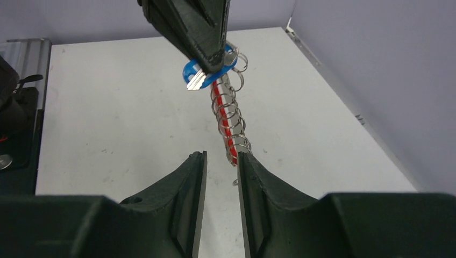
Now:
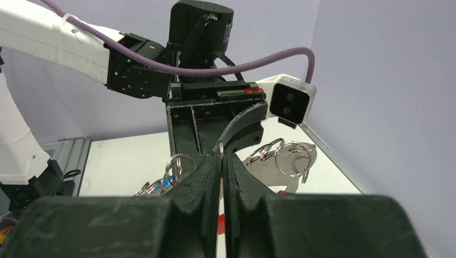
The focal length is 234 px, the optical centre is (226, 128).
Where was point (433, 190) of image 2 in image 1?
[424, 105]
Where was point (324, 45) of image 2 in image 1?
out of view
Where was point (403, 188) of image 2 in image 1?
[393, 105]
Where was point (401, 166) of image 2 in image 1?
[397, 82]
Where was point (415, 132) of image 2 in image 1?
[425, 43]
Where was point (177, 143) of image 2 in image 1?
moved
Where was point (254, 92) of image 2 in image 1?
moved
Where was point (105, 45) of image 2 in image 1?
out of view
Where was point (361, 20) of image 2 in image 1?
out of view
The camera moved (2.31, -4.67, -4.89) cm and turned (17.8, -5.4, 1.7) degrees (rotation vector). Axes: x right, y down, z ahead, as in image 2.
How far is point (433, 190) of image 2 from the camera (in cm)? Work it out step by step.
Match in image 1: (424, 105)
Lens distortion: small
With the camera's turn undone = (424, 105) rotated by (-17.8, 5.4, -1.7) degrees = (469, 173)
Shift in x = 469 - 433 = 36 px
Pixels from centre = 469 - 226 = 243 px
Depth = (focal length * move right - pixels from centre * move ahead) / shift = (234 * 2.31 - 243 * (-4.89)) / 36 = (540.54 - (-1188.27)) / 36 = 1728.81 / 36 = 48.0 cm
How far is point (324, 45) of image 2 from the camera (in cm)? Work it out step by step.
Match in image 1: out of view, so can't triangulate
Estimated depth ~ 72.5 cm
